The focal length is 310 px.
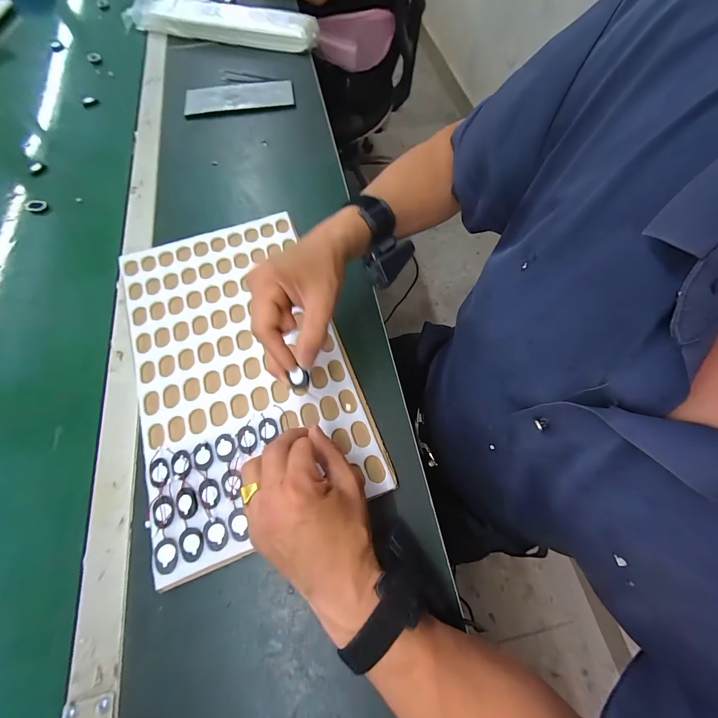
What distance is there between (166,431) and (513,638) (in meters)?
1.019

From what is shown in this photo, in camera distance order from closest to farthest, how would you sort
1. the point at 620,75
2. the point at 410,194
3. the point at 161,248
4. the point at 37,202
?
the point at 620,75
the point at 410,194
the point at 161,248
the point at 37,202

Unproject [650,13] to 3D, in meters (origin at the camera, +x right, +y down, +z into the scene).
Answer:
(0.140, -0.166, 0.147)

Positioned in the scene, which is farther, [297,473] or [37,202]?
[37,202]

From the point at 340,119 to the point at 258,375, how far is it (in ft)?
3.174

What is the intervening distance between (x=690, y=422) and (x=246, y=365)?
1.175 ft

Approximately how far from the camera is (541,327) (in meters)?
0.203

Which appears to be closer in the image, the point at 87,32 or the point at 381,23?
the point at 87,32

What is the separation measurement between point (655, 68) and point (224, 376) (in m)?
0.398

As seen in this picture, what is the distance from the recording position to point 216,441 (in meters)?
0.325

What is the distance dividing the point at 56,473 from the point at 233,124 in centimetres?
60.3

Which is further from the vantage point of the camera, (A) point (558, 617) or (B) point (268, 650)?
(A) point (558, 617)

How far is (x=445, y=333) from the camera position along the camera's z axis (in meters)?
0.553

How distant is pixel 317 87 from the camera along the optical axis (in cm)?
59.0

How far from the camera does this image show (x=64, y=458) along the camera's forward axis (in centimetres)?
39.5

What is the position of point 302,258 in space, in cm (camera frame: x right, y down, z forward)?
(-5.0, -8.9, 27.2)

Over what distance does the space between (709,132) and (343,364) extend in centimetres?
30.3

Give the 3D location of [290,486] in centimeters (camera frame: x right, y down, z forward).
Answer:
(-4.9, 9.0, 21.7)

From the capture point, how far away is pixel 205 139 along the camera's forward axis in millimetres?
524

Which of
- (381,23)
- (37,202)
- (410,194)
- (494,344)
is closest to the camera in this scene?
(494,344)

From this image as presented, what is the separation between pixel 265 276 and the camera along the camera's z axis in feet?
0.845

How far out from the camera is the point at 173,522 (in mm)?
294

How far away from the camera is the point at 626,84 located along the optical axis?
0.513 ft
